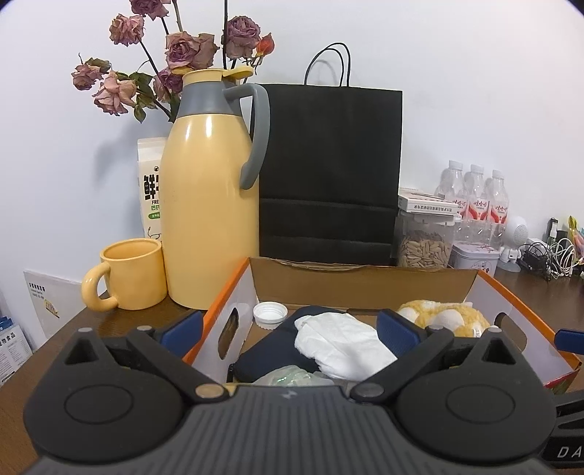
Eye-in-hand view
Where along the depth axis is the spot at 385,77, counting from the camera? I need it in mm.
472 millimetres
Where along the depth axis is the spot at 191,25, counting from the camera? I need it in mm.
449 millimetres
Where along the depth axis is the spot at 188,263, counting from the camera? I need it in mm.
327 millimetres
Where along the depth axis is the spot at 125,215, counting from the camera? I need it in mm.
597 millimetres
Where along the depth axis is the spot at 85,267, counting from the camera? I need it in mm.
653 millimetres
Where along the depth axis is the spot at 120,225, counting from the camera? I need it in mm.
606 millimetres
